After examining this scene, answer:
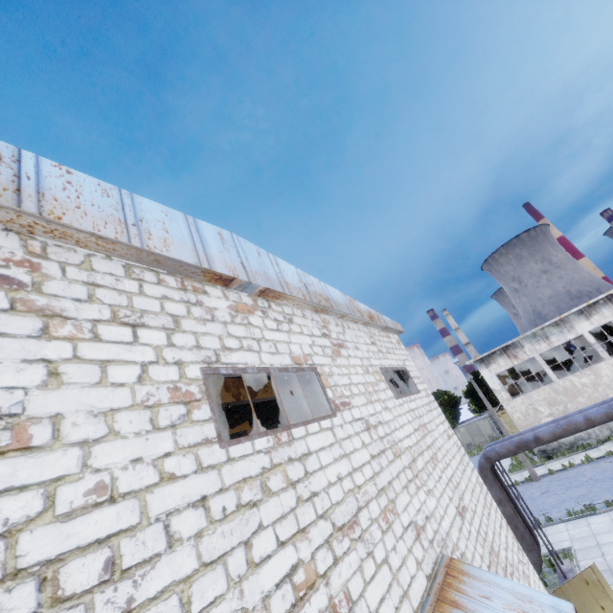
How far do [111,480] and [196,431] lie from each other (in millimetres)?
953

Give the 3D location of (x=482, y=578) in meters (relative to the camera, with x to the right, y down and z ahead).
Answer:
(3.08, 4.77, 5.36)

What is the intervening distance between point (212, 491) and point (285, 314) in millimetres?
3874

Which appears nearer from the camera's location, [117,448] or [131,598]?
[131,598]

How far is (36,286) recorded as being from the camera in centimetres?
300

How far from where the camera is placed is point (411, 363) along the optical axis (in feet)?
40.9

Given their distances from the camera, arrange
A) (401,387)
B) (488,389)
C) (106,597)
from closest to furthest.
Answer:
1. (106,597)
2. (401,387)
3. (488,389)

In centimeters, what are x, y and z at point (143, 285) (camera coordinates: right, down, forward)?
(-214, -27, 402)

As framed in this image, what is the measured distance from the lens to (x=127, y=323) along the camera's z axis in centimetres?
354

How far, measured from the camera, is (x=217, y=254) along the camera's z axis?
5.29 metres

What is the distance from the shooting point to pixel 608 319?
2602cm

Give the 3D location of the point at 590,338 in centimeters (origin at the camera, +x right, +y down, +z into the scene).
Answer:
(2451, 277, 2645)

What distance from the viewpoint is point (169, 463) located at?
302 centimetres

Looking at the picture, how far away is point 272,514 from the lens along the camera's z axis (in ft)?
11.7

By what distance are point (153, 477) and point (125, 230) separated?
2918mm

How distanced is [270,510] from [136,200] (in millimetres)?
4491

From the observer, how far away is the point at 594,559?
12.8 m

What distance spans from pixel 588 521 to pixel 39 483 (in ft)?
75.8

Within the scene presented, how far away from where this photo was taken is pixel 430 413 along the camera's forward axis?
10.6 m

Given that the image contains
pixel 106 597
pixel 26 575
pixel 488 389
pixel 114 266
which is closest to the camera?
pixel 26 575

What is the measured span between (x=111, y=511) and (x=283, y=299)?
4685 mm

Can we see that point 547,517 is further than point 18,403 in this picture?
Yes

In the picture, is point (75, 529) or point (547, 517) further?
point (547, 517)
